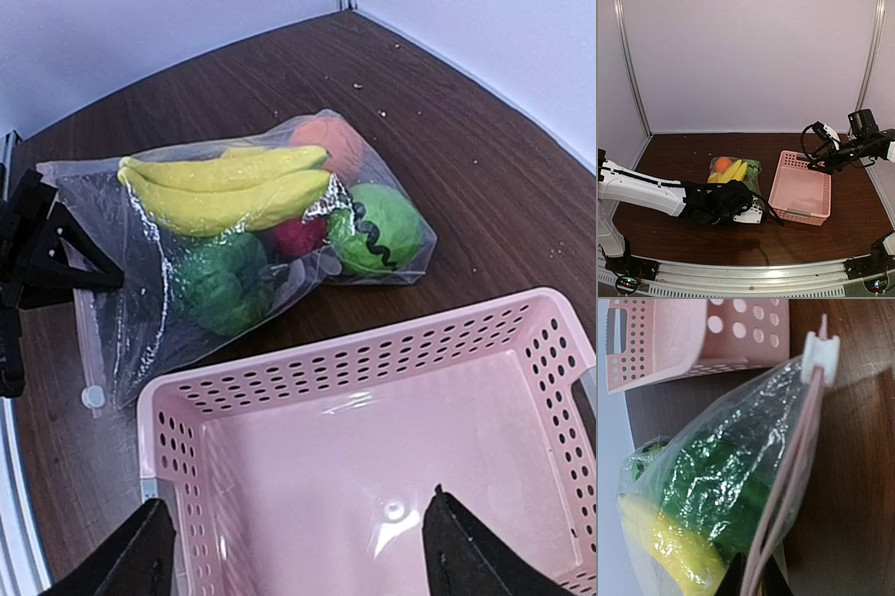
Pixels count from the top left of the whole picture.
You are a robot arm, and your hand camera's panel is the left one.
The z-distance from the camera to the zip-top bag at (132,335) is 30 cm.
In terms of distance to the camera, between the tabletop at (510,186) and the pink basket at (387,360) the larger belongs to the tabletop.
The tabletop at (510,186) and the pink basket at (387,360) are 27 cm apart.
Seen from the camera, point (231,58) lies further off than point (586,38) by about 29 cm.
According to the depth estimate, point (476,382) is 31 cm from the camera.
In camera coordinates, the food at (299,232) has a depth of 32 cm.
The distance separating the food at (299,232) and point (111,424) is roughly 23 cm.
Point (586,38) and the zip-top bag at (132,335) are 57 cm apart.
